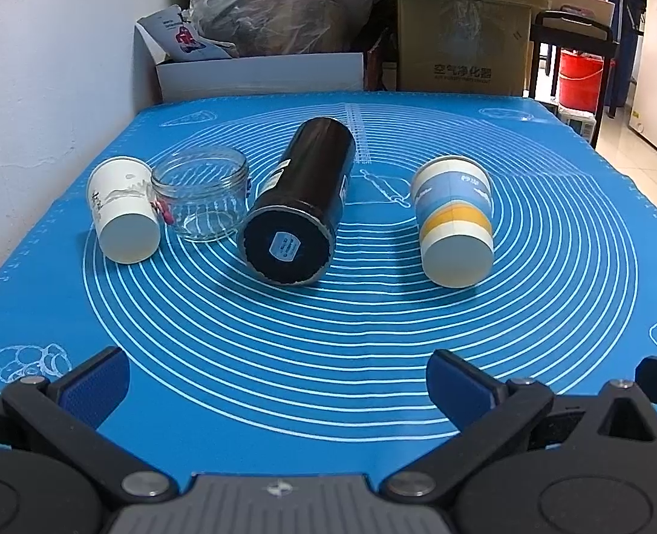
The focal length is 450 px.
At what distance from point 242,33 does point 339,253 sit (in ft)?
1.817

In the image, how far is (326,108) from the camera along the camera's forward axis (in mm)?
660

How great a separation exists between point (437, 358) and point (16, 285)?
367 millimetres

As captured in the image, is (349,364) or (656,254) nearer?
(349,364)

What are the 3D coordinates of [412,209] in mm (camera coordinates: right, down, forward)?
(80, -53, 420)

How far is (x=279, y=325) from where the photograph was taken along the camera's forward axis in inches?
11.95

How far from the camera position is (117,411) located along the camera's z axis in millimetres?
243

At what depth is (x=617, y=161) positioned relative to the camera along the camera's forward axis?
5.454ft

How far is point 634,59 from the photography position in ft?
6.435

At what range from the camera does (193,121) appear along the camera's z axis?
0.637 metres

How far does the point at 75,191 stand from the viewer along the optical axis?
18.60 inches

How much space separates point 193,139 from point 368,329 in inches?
16.02

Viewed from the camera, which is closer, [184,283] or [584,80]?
[184,283]

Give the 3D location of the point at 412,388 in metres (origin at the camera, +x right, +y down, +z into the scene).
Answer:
(0.051, 0.073, 0.260)

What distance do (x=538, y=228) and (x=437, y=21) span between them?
1.670 ft

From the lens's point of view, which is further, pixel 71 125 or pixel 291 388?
pixel 71 125

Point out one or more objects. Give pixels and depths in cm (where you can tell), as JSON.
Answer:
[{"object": "black flask", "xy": [300, 204], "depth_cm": 30.5}, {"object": "clear glass jar", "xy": [202, 196]}, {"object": "white paper cup", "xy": [125, 217], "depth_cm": 33.0}, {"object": "blue mat", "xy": [340, 364], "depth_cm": 27.7}]

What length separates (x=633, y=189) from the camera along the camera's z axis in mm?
458
